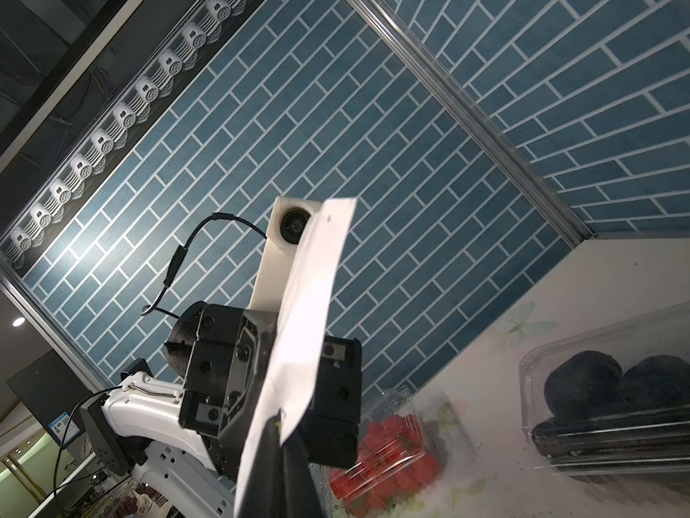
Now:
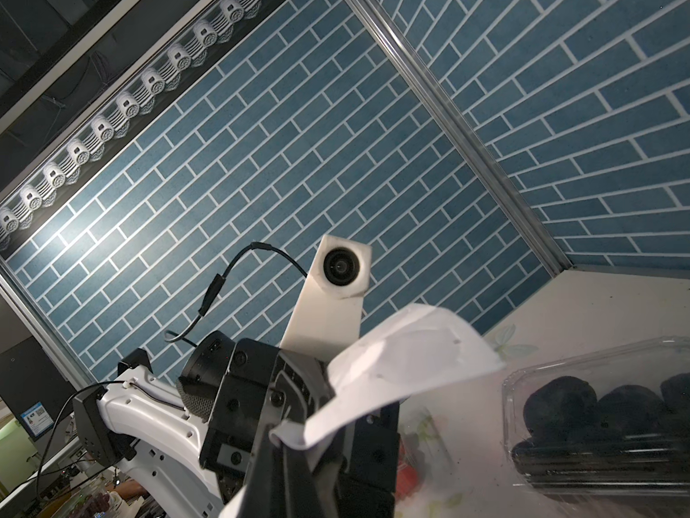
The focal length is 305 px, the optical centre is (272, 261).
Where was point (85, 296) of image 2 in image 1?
[99, 306]
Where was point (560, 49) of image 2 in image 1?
[560, 5]
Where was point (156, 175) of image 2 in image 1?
[157, 182]
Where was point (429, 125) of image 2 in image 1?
[428, 102]
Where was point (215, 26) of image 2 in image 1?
[203, 27]
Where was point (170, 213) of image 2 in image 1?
[174, 218]
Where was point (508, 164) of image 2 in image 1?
[515, 134]
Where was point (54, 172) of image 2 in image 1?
[60, 188]
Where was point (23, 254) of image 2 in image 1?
[38, 270]
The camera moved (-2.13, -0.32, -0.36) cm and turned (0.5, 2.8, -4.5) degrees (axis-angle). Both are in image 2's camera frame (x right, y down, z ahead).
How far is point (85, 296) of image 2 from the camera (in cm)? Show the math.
Same point in image 1: (99, 306)
Lens distortion: small
Without the rotation = (99, 306) rotated by (-0.5, -2.8, 4.5) degrees = (75, 295)
Disparity in x = 75 - 85 = -10 px
Pixels from centre = 75 - 272 = -197 px
Depth = (focal length · move right - pixels from centre · move ahead) / disparity = (305 · (-2.13) - (-197) · (-0.36)) / (-10) = (-649.65 - 70.92) / (-10) = -720.57 / (-10) = 72.1 cm
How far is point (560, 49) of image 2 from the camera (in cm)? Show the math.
Same point in image 1: (560, 5)
Lens distortion: small, but non-square pixels can throw off triangulation
Depth ≈ 44.2 cm
